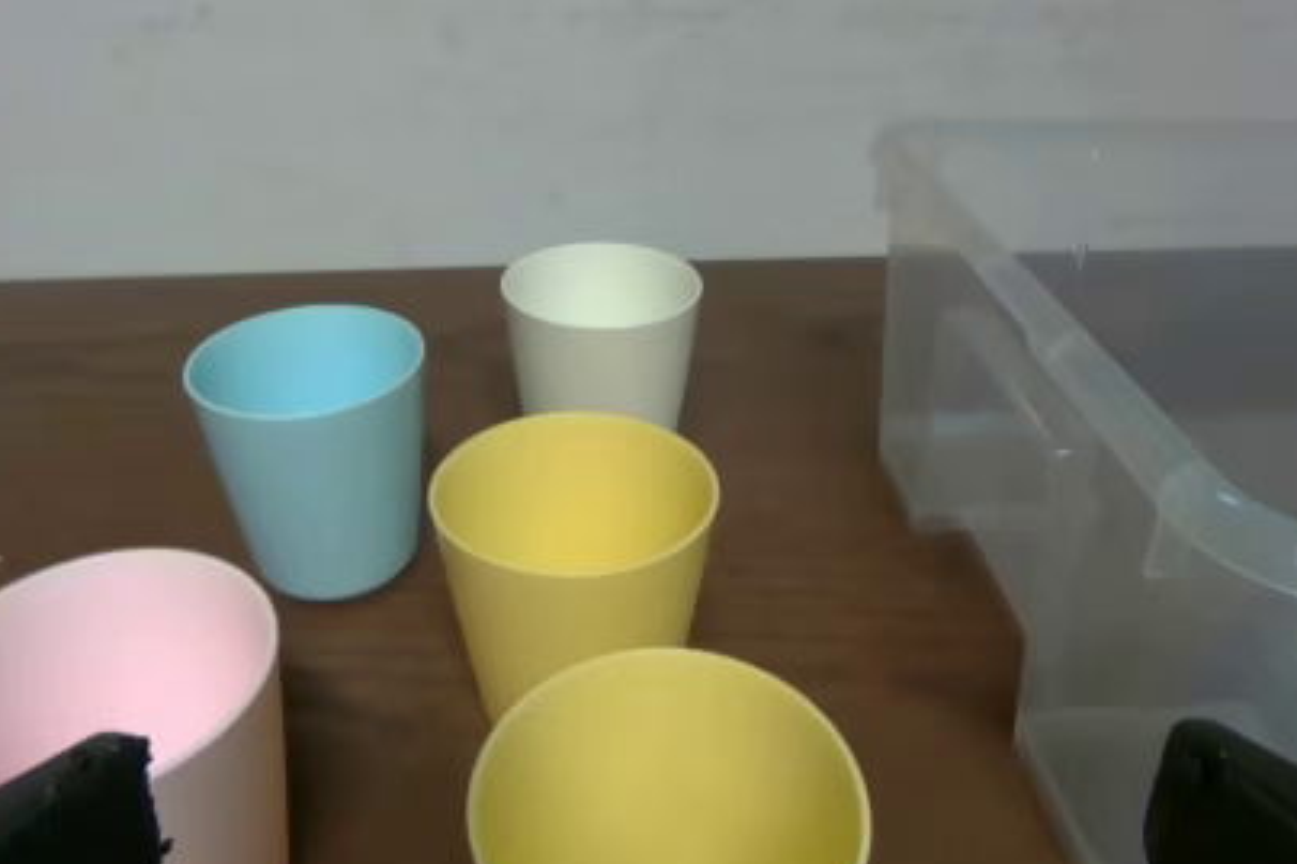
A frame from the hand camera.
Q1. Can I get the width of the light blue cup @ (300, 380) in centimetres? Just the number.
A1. 6.6

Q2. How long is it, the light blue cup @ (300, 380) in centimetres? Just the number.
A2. 9.9

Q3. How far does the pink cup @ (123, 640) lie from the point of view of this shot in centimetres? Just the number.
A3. 25.8

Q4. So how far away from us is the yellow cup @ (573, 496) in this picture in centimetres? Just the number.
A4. 31.8

